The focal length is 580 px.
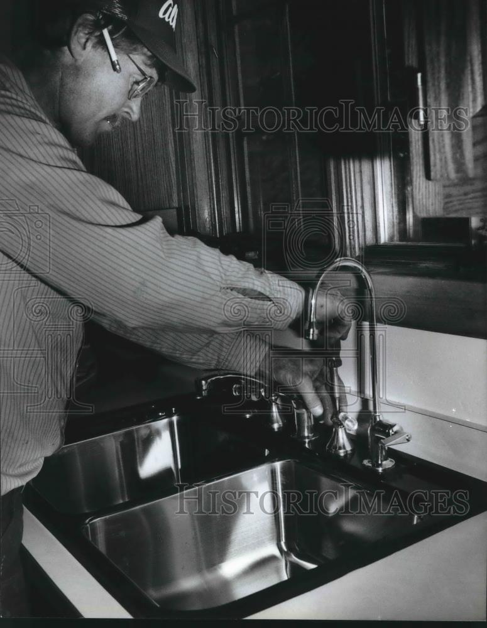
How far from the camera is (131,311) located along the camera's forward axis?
893 mm

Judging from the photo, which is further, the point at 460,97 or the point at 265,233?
the point at 265,233

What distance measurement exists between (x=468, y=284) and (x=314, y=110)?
331 millimetres

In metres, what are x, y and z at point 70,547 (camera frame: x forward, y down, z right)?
(0.80, 0.32, -0.24)

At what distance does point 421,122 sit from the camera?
0.79 m

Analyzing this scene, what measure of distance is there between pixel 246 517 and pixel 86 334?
383mm

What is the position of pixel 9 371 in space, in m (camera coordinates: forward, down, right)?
(0.87, 0.09, -0.35)

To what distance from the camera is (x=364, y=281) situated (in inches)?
33.7

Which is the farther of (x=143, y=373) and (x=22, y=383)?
(x=143, y=373)

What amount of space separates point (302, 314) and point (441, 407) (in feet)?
0.79

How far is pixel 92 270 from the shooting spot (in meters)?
0.85

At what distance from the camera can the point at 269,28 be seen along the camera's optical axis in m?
0.86

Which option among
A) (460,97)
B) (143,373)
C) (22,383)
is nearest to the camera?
(460,97)

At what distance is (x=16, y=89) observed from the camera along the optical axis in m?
0.86

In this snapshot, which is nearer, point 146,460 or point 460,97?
point 460,97

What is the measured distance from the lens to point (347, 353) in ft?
3.01

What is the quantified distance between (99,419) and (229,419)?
0.24 metres

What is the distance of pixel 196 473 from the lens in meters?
1.08

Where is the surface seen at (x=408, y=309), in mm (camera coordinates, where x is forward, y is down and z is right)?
(838, -7, 237)

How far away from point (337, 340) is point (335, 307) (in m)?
0.06

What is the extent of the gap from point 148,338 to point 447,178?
0.51 metres

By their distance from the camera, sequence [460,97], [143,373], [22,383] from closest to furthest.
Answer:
[460,97] → [22,383] → [143,373]

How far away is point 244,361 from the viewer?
94cm
